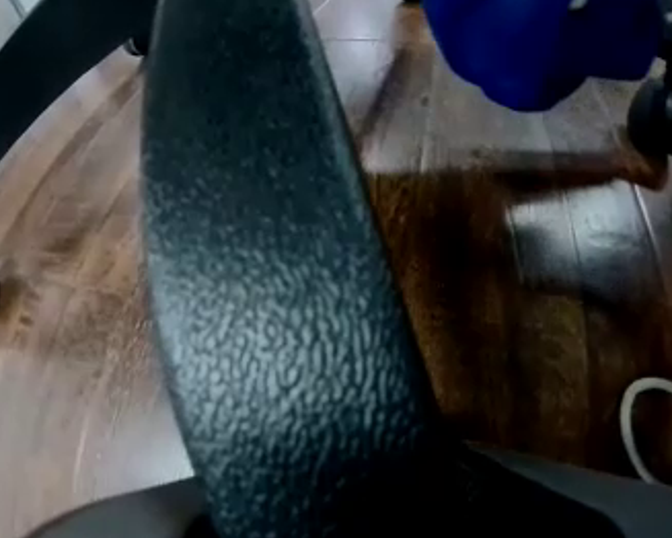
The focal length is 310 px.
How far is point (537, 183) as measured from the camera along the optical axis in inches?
6.99

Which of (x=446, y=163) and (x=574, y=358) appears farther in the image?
(x=446, y=163)

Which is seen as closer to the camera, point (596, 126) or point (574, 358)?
point (574, 358)

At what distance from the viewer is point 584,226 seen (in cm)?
15.7

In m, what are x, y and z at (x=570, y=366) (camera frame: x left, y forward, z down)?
(-0.115, 0.121, 0.048)

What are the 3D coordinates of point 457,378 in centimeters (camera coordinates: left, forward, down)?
(-5.5, 13.0, 5.1)

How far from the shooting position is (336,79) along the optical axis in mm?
265

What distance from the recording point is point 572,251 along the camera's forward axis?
150mm

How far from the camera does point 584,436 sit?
10.4 centimetres

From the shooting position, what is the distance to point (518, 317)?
0.14 m

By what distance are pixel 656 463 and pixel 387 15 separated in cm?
50.2

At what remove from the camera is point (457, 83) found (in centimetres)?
24.3

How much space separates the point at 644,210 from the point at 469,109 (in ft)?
0.51

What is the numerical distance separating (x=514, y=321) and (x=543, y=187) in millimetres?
103

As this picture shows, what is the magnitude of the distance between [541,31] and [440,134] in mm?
130

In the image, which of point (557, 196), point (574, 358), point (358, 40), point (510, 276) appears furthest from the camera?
point (358, 40)

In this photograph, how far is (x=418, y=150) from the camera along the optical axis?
205 millimetres
